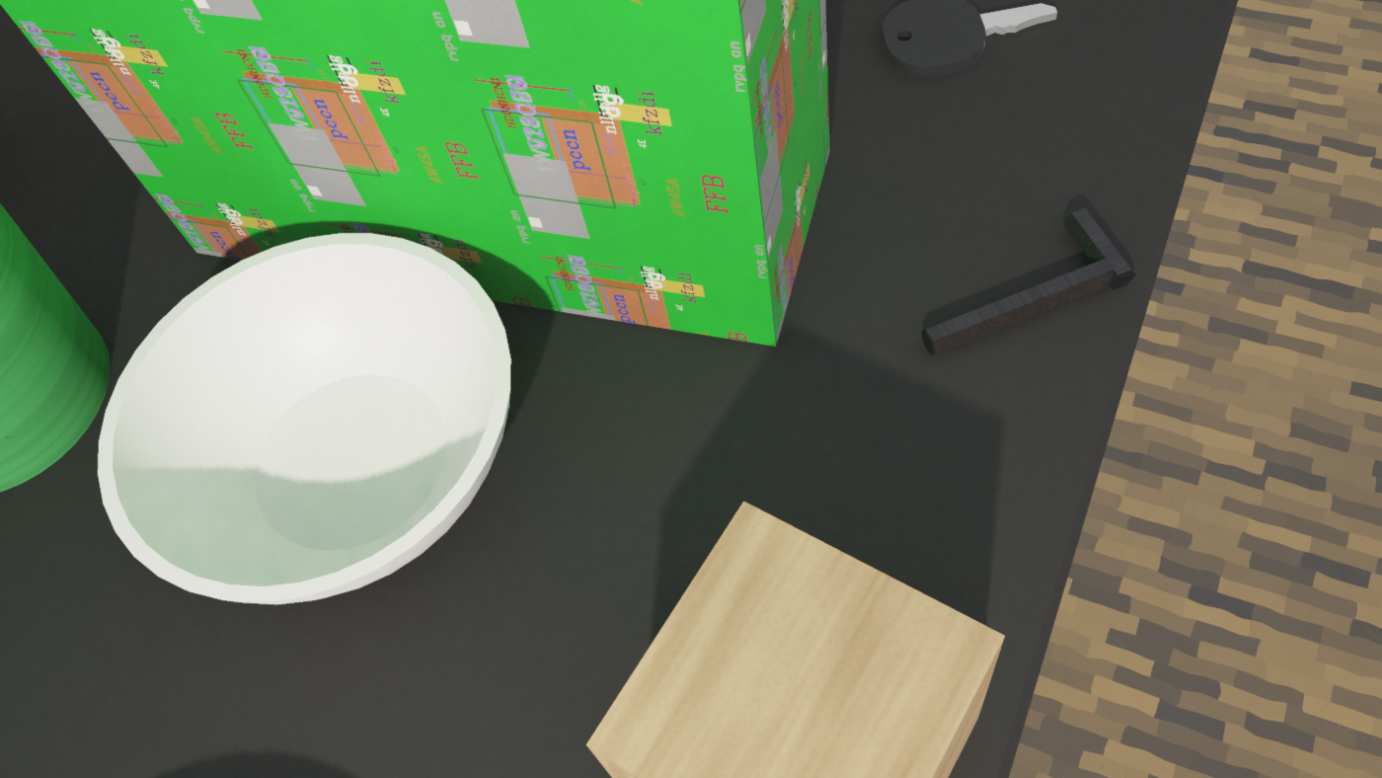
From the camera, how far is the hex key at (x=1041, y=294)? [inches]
Around 10.0 inches.
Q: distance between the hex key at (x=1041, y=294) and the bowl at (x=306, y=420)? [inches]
Around 6.5 inches.
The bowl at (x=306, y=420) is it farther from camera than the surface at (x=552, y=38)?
Yes.
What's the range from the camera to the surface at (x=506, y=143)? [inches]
Around 8.8 inches.
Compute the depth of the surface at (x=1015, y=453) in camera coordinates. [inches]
Around 9.5 inches.
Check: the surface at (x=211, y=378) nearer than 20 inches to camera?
Yes.
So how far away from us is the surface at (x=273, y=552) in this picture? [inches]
Around 9.6 inches.
